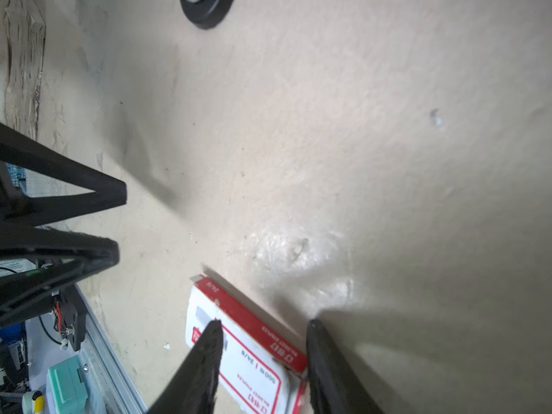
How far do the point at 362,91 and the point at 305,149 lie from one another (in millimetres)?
27

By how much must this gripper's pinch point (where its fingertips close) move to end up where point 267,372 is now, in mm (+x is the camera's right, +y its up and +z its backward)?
(2, -17, -5)

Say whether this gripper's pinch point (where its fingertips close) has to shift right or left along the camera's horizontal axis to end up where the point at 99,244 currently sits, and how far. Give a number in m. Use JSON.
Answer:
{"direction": "left", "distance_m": 0.079}

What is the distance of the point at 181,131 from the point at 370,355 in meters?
0.139

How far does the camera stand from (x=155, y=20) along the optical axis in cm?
14.0

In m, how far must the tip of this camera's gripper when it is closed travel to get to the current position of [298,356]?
0.019

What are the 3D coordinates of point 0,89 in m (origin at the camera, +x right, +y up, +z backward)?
(-0.367, 0.147, -0.290)

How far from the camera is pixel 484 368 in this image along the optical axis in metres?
0.069

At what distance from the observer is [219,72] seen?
114mm

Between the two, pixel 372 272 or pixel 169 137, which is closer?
pixel 372 272

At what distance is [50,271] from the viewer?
107mm

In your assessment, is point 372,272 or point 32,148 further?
point 32,148

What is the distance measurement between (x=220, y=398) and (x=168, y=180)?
0.131 metres

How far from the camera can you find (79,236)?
0.103 metres

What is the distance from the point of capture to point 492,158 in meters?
0.063

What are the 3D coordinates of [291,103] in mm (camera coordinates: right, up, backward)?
(6, 39, -94)

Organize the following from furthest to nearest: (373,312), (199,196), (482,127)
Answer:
(199,196) > (373,312) > (482,127)

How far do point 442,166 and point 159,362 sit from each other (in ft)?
0.722

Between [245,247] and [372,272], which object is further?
[245,247]

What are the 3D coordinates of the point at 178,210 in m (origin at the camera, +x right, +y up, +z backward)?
(-0.062, -0.002, -0.146)

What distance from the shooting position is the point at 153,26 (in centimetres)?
14.3

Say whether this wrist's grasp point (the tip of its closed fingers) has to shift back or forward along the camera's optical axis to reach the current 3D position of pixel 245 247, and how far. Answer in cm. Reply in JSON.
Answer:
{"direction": "forward", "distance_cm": 2.1}

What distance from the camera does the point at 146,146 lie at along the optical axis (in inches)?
6.38

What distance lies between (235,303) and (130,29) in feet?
0.618

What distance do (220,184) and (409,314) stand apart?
95mm

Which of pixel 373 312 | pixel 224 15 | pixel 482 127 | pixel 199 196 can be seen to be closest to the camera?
pixel 482 127

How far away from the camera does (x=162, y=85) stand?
0.143 meters
